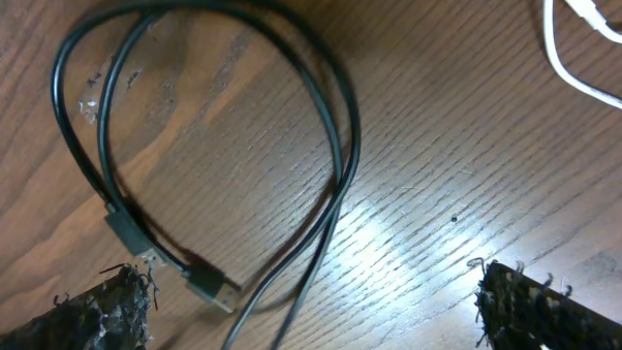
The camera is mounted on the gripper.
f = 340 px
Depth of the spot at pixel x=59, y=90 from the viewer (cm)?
About 15.7 cm.
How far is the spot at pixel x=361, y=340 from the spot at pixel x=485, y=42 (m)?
About 0.171 m.
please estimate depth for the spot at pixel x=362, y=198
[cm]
About 16.7 cm.
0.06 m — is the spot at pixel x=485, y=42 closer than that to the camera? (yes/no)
No.
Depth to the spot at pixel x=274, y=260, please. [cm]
About 18.4 cm.
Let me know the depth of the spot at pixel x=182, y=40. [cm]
About 14.6 cm.
